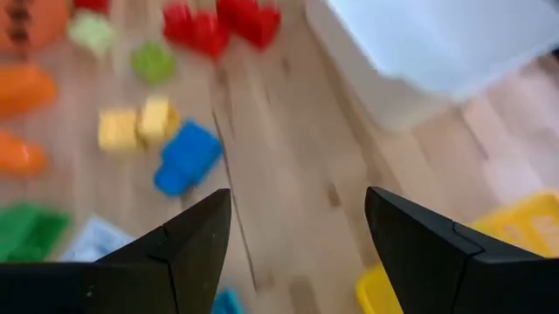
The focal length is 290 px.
sensor-to-small blue block at (171,181) distance	222 mm
in-plane offset from the tool axis to the yellow tray at (522,225)	165 mm to the right / 63 mm down
finger alignment to the orange block at (28,91)	238 mm to the left / 20 mm up
